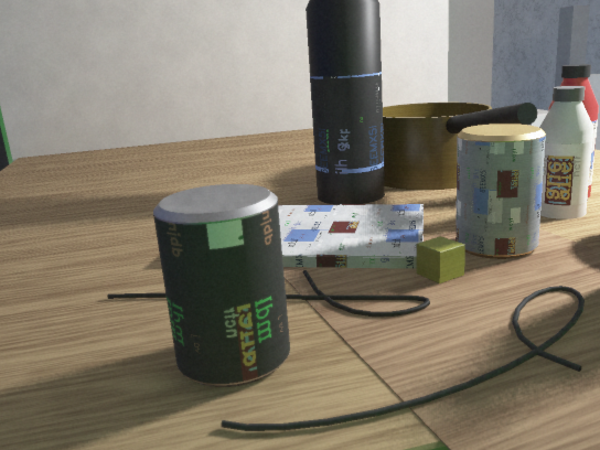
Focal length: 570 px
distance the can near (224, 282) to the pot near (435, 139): 478 millimetres.
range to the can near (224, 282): 321 millimetres.
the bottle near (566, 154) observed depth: 578 millimetres.
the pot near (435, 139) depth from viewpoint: 724 millimetres.
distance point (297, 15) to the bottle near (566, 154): 846 millimetres.
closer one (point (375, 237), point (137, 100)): Point (375, 237).
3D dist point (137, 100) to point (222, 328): 1023 millimetres.
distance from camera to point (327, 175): 708 millimetres.
